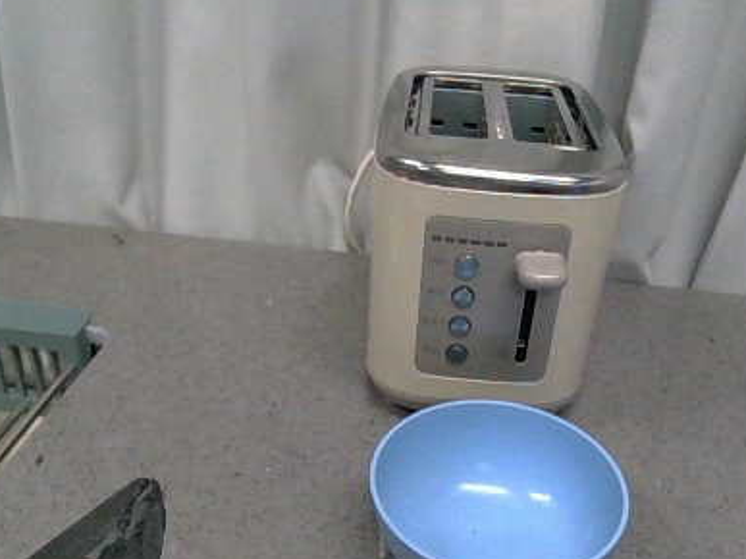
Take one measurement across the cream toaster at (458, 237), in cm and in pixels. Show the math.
Real size: about 14.5 cm
Opposite edges: (371, 236), (612, 241)
Size in pixels = sqrt((612 - 371)^2 + (241 - 236)^2) = 241 px
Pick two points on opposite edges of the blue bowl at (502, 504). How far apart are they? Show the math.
Real size: about 13.0 cm
Opposite edges: (376, 506), (627, 506)
Size in pixels = 627 - 376 = 251 px
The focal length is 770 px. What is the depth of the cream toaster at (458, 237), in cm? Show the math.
Depth = focal length * real size / size in pixels = 770 * 14.5 / 241 = 46.3 cm
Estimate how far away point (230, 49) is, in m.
0.67
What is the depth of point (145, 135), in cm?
72.9
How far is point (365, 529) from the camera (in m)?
0.45
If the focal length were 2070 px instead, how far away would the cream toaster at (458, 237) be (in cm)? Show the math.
Depth = focal length * real size / size in pixels = 2070 * 14.5 / 241 = 124.5 cm
